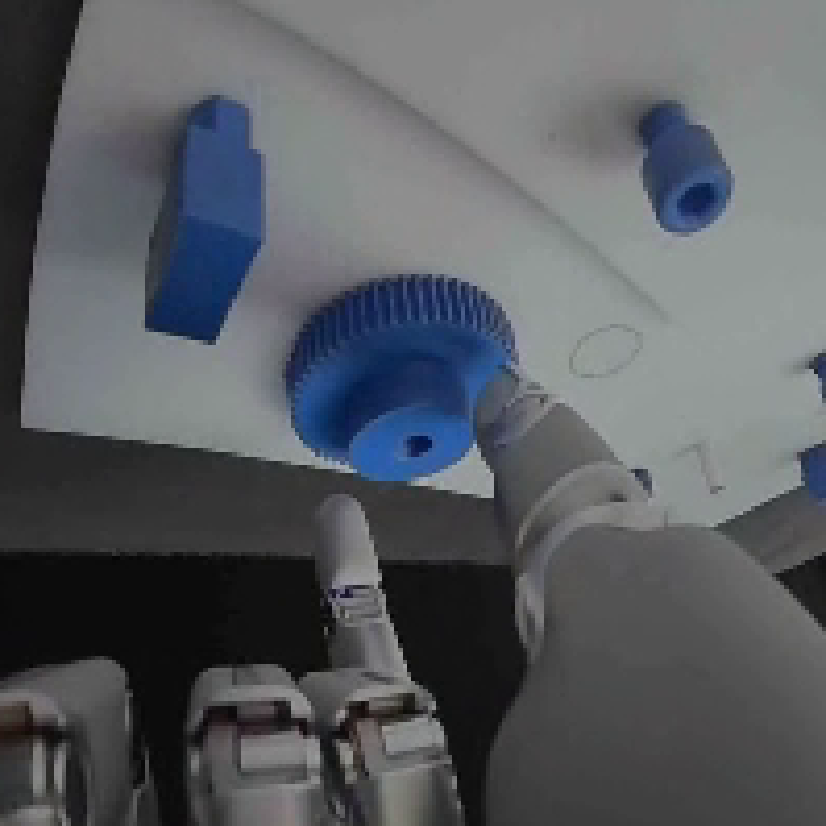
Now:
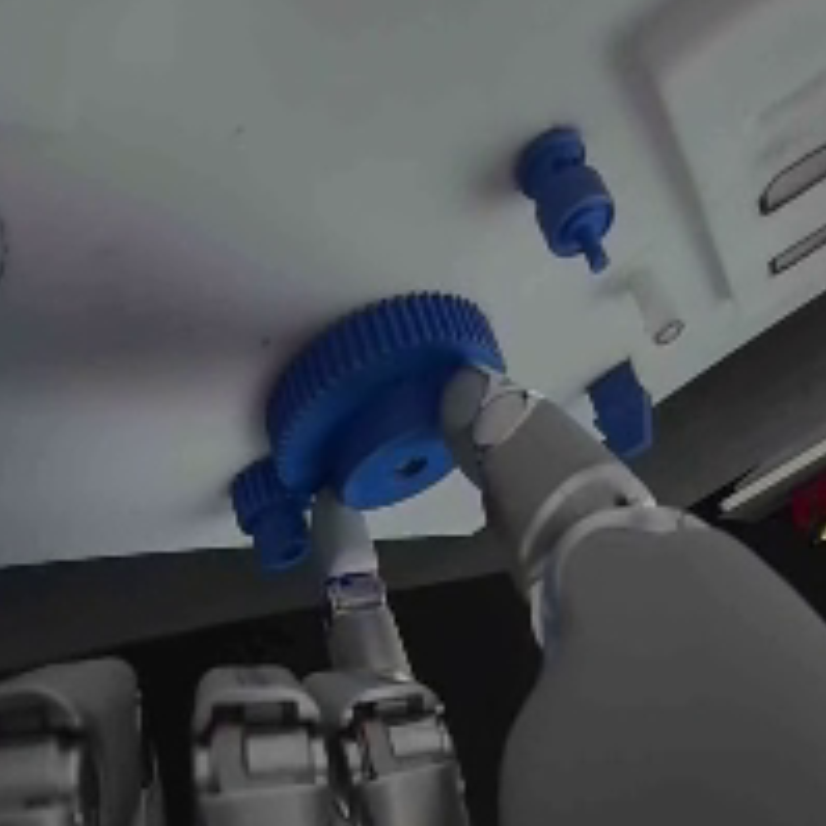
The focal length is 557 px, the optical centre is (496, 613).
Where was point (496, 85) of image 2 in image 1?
[819, 334]
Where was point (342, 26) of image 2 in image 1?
[784, 321]
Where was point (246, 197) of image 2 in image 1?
[716, 362]
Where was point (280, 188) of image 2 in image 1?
[728, 361]
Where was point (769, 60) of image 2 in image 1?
out of view
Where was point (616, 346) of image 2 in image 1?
[824, 435]
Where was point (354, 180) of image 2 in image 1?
[754, 361]
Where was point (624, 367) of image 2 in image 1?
[825, 447]
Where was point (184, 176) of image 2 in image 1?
[704, 353]
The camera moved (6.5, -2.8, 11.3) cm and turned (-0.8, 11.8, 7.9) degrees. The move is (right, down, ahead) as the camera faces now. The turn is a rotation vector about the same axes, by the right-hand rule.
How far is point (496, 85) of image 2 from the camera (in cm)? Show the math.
Match in image 1: (819, 334)
Lens distortion: too large to triangulate
Estimated depth ~ 7.2 cm
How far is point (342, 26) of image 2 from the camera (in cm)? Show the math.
Match in image 1: (784, 321)
Lens distortion: too large to triangulate
Estimated depth ~ 5.2 cm
